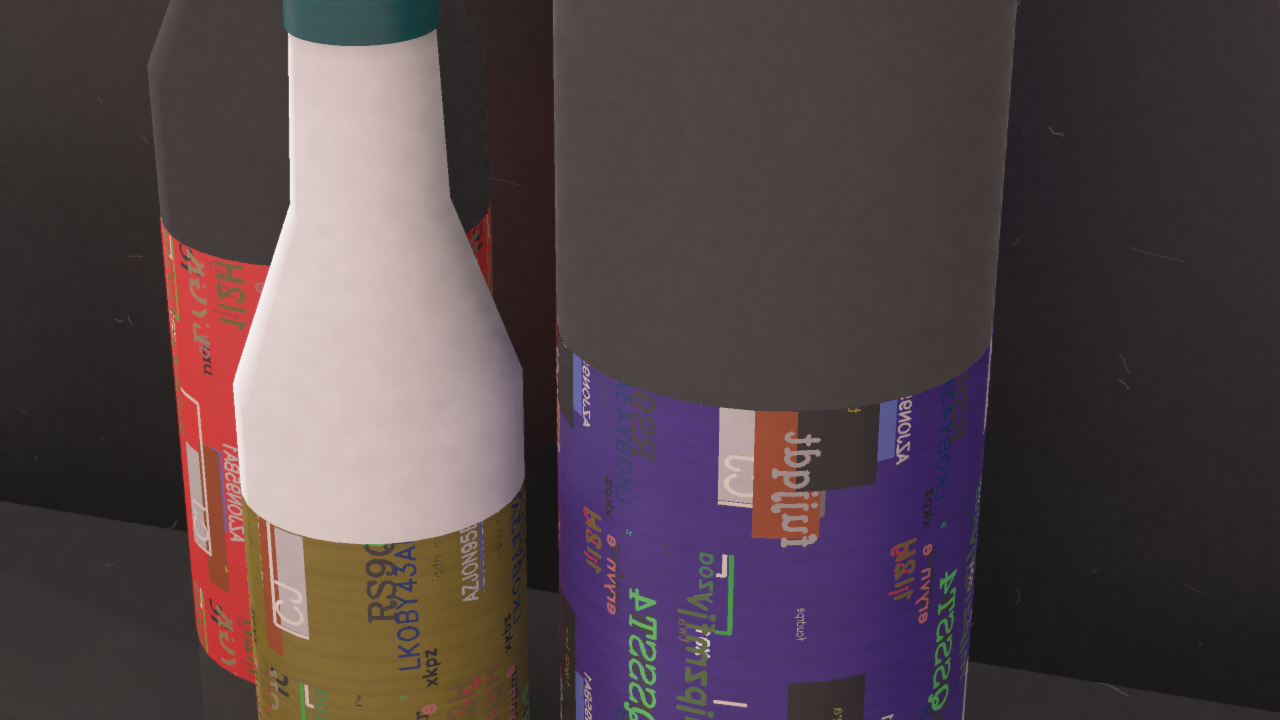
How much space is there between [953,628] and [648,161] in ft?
0.405

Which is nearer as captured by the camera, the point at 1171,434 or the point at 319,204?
the point at 319,204

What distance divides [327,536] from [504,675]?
0.055 m

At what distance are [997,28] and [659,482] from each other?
0.106m

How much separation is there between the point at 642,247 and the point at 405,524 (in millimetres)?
81

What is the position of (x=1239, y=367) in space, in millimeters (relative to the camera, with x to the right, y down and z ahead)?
(151, 2, 580)

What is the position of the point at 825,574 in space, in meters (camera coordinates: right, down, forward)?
(0.036, 0.041, 0.443)

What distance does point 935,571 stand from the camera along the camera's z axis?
458mm

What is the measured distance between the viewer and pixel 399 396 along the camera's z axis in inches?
17.85

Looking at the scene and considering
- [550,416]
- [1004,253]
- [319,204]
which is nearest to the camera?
[319,204]

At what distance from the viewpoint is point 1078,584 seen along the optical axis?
2.030ft

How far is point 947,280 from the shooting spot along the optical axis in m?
0.430

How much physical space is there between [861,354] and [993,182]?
0.140ft

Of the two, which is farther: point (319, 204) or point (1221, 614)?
point (1221, 614)

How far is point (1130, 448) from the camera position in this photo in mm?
598

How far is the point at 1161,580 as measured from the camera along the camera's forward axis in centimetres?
61.1

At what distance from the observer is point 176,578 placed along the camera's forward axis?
0.678 meters

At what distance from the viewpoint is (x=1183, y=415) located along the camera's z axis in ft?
1.936

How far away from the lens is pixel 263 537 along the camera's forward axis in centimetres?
47.4

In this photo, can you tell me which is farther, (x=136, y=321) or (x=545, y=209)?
(x=136, y=321)

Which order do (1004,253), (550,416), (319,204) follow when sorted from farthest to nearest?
(550,416) > (1004,253) > (319,204)

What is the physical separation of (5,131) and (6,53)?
2.4 centimetres

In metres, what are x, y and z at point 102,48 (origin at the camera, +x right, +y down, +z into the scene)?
(-0.150, -0.087, 0.643)
